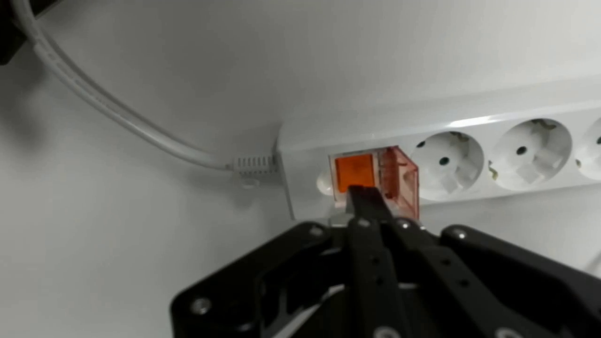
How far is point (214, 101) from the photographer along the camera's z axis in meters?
0.213

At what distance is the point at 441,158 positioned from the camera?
20.3 centimetres

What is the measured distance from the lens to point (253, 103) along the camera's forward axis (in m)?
0.214

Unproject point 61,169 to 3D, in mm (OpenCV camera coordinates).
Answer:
(-164, -1, 236)

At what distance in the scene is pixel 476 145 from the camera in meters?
0.184

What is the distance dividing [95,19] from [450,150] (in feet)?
0.698

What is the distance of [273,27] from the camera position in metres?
0.193

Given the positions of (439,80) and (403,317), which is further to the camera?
(439,80)

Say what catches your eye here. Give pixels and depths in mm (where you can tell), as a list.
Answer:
- long white power strip [305,165]: 193 mm
- see-through reddish cover [408,183]
- white cable [127,122]

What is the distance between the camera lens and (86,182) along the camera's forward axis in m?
0.240

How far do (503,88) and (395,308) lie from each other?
0.186 m

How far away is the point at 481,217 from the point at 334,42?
0.540 feet

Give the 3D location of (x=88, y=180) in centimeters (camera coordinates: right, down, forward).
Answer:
(-14.8, 0.6, 23.9)

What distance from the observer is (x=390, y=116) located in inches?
8.01

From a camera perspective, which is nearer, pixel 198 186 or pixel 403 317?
pixel 403 317

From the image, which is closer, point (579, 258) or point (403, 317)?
point (403, 317)

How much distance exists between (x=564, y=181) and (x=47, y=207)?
33.4 centimetres

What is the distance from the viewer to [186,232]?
261mm
